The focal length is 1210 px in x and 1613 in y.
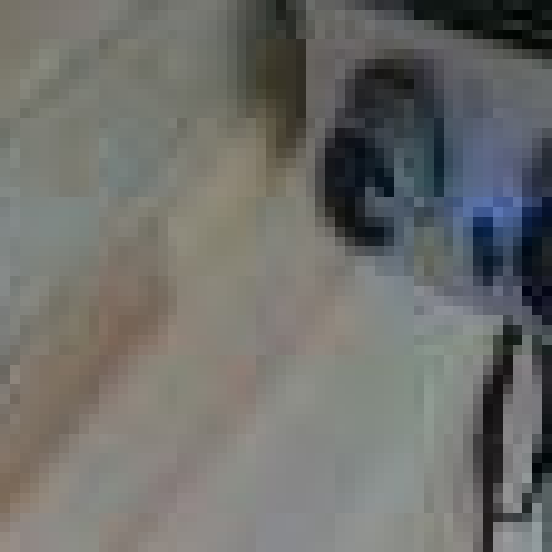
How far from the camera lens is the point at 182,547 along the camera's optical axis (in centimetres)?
43.1

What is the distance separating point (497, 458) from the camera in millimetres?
673

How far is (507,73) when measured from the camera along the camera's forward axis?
1.138 feet

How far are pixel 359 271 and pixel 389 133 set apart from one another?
0.153 m

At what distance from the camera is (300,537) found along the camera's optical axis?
20.05 inches

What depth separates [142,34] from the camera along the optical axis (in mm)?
355

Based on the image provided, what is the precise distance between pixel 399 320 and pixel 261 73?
16.2 centimetres

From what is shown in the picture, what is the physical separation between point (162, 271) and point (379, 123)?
8.0 cm

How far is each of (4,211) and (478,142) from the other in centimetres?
13.8

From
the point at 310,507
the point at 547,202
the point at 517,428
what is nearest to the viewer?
the point at 547,202

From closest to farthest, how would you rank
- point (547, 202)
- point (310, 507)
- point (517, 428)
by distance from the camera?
point (547, 202) < point (310, 507) < point (517, 428)

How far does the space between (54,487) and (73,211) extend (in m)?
0.065

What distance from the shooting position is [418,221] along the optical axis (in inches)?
14.86

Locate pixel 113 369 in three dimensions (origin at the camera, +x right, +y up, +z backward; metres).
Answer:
(-0.051, -0.022, -0.378)

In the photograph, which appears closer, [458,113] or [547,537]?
[458,113]

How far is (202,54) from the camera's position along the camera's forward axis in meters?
0.380

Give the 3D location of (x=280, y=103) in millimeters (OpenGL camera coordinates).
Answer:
(2, 45, -431)

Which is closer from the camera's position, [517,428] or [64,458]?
[64,458]

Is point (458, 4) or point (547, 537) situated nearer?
point (458, 4)

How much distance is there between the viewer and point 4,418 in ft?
1.117

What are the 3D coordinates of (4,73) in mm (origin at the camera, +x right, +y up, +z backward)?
(-69, 39, -312)

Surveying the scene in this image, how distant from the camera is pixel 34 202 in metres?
0.330

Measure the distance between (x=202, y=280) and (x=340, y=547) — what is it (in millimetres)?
171
